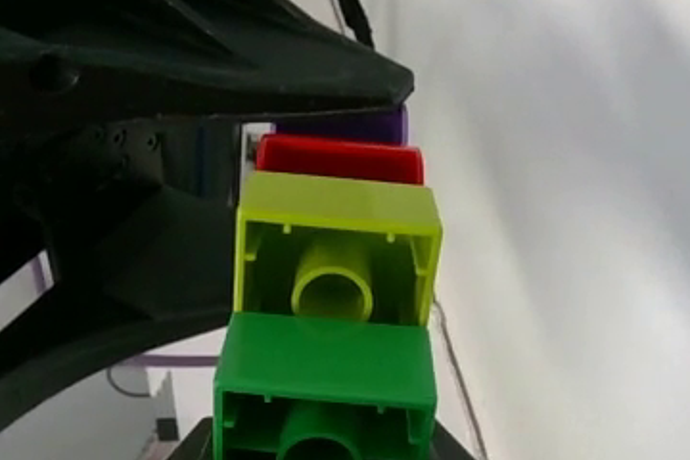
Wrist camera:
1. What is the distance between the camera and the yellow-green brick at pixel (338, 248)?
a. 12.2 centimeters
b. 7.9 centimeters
a. 12.2 centimeters
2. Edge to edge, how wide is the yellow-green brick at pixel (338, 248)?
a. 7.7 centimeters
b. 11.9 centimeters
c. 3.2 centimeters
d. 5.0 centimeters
c. 3.2 centimeters
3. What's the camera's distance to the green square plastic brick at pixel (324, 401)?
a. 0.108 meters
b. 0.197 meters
a. 0.108 meters
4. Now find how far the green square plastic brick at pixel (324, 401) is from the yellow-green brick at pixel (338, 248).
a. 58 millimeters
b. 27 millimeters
b. 27 millimeters
